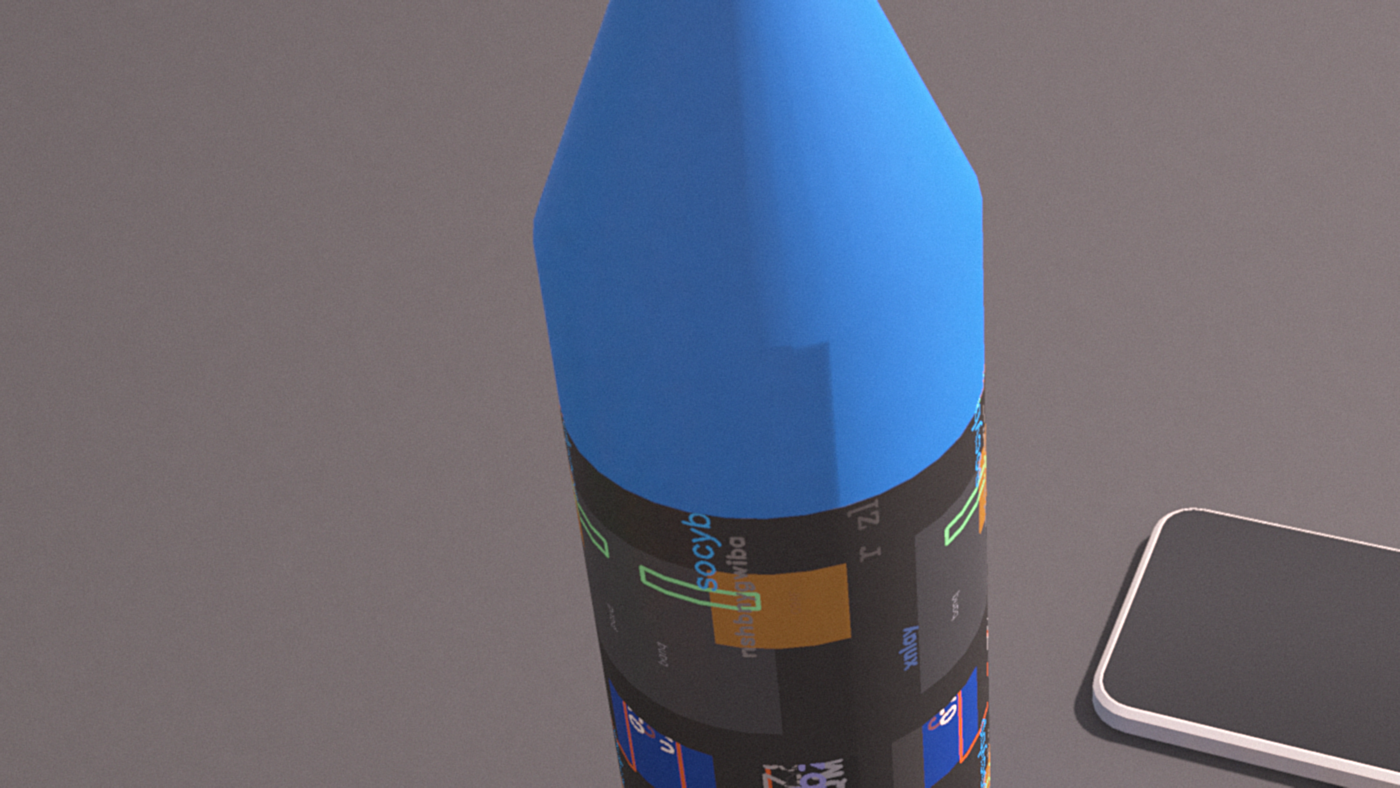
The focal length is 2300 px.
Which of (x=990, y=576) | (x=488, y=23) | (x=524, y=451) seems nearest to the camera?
(x=990, y=576)

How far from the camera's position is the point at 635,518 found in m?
0.394

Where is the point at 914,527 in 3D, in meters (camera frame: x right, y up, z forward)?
(0.037, -0.023, 0.394)

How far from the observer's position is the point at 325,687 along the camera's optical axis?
1.873ft

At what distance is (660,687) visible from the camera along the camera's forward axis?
0.420 m

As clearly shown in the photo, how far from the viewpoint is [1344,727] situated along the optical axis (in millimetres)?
521

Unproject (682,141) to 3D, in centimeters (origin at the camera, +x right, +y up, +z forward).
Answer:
(-0.3, 3.9, 35.3)

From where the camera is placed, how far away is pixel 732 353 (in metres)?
0.361

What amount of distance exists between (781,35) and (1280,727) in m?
0.249

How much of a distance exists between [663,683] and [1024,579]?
0.183 meters

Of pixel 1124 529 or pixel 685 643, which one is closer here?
pixel 685 643

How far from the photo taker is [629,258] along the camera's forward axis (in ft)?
1.189

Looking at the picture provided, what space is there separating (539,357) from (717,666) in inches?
10.64

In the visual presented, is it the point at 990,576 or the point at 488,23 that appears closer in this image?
the point at 990,576

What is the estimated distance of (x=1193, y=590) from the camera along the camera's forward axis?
0.559m

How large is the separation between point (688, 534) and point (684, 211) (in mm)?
62

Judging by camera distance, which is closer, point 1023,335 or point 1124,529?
point 1124,529

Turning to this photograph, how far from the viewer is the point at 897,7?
80.3 cm

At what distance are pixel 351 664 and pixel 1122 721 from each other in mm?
190

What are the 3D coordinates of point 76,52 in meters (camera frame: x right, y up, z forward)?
(-0.225, 0.123, 0.829)

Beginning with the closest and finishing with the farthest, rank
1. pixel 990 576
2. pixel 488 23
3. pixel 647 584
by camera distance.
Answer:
pixel 647 584 < pixel 990 576 < pixel 488 23

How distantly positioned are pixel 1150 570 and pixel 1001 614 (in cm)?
3.8

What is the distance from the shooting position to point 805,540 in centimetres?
38.6
